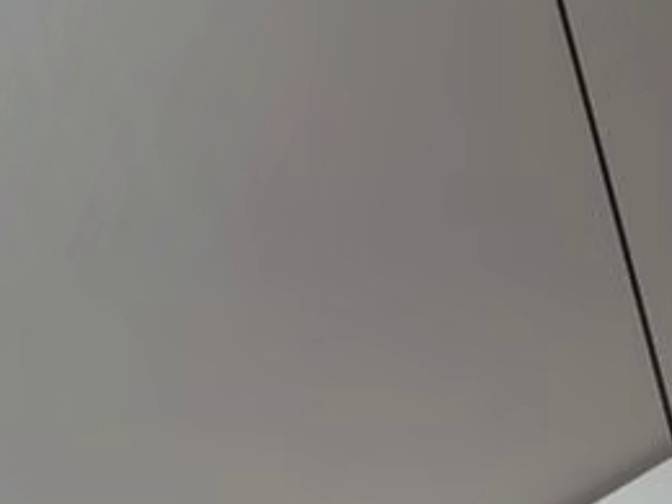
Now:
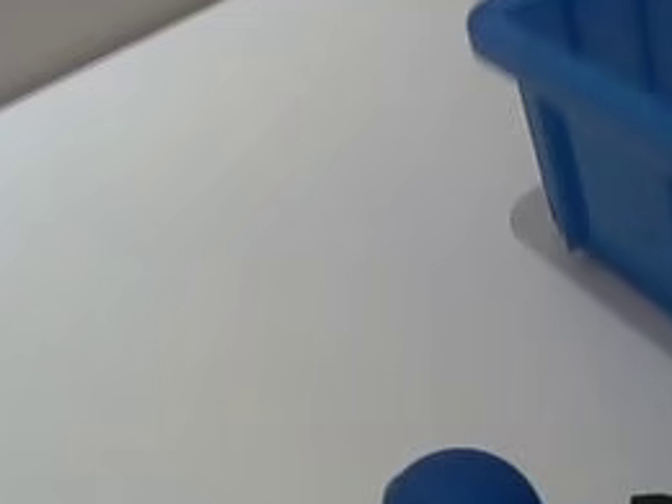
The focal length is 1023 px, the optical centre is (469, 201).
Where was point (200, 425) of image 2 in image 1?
out of view
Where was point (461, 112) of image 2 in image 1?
out of view
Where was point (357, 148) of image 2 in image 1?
out of view
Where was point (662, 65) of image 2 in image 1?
out of view
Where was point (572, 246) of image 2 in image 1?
out of view
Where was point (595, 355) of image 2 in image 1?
out of view
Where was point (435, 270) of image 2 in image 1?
out of view
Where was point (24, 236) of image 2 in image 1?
out of view
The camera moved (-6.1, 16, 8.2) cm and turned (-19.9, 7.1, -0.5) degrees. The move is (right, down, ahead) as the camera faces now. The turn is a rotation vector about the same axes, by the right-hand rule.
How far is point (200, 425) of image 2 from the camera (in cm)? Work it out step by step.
Match in image 1: out of view, so can't triangulate
Estimated depth ≈ 25.1 cm
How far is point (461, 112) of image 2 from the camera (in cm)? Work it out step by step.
Match in image 1: out of view, so can't triangulate
Estimated depth ≈ 33.4 cm
